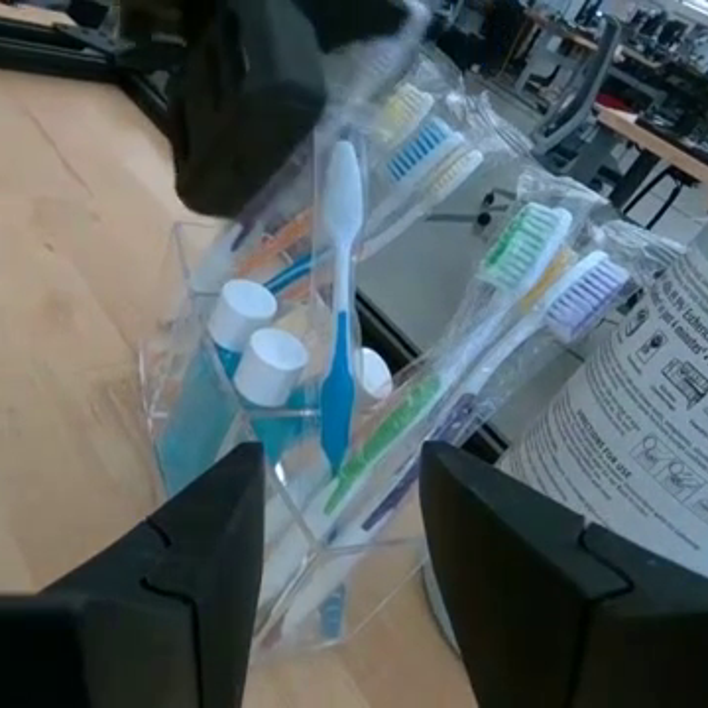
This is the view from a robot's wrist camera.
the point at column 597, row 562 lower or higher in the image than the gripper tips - lower
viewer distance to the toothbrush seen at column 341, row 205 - 20.1cm
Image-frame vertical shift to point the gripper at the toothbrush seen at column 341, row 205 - up
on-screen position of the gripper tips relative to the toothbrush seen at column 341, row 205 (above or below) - below
